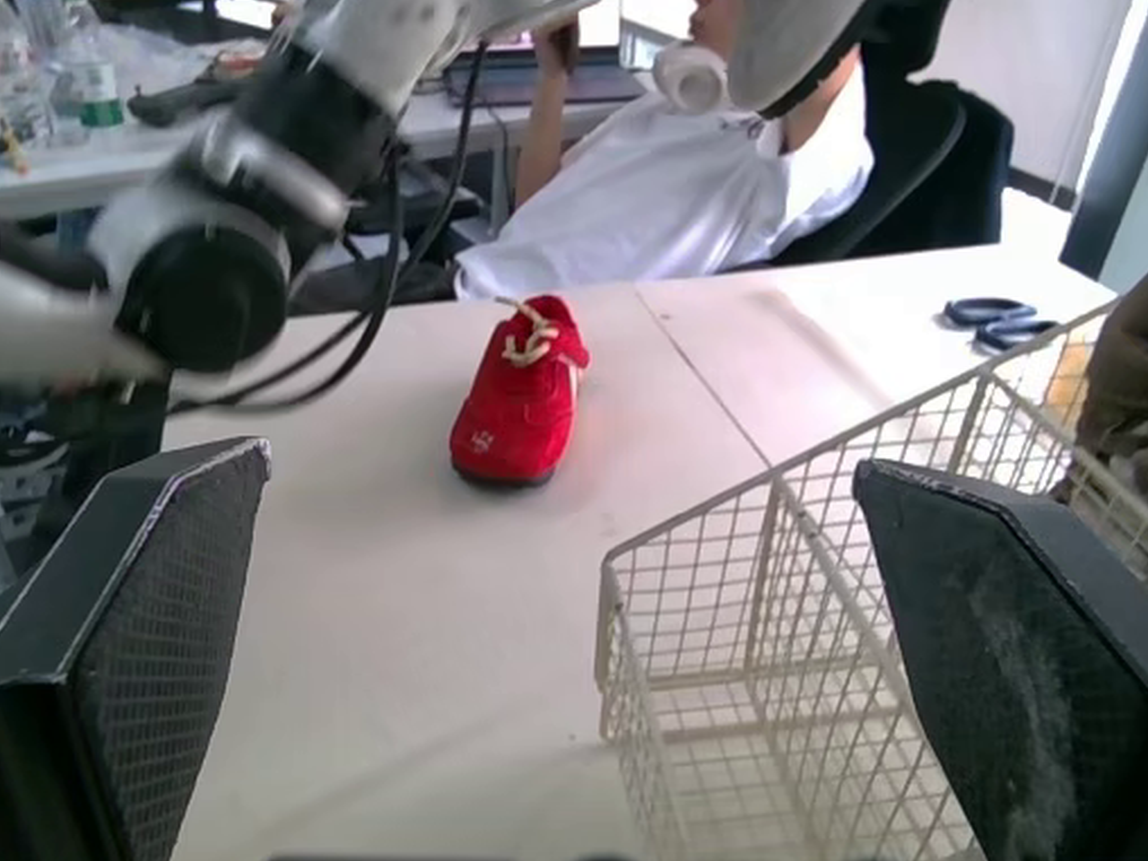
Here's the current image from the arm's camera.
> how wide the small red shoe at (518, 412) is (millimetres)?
67 mm
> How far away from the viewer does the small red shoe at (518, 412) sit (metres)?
0.550 m
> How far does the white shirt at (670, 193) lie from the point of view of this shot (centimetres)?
105.5 cm
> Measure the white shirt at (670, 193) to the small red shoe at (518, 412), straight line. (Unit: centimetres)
60.6 cm
